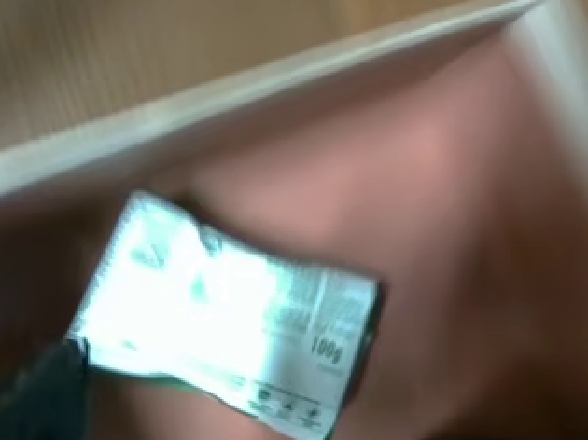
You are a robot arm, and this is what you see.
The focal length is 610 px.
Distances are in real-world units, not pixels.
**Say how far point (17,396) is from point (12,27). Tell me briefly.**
The distance of point (17,396) from point (12,27) is about 179 millimeters.

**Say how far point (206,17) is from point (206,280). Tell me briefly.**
The distance of point (206,17) from point (206,280) is about 104 millimeters.

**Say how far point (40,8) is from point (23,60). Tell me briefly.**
The distance of point (40,8) from point (23,60) is about 21 millimeters.

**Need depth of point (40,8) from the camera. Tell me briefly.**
The depth of point (40,8) is 222 millimeters.

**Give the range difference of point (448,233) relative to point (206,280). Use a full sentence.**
Point (448,233) is more remote from the camera than point (206,280) by 46 millimeters.

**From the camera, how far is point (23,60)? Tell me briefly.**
In camera coordinates, point (23,60) has a depth of 219 millimeters.

